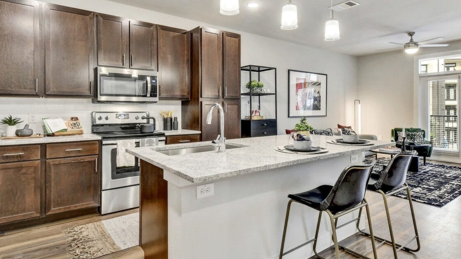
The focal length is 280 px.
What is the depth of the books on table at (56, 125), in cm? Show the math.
Edge pixels: (44, 126), (67, 126)
Real span ≈ 27.3 cm
Apparent span = 67 − 44 = 23 px
Depth = focal length × real span ÷ apparent span = 280 × 27.3 ÷ 23 = 332.3 cm
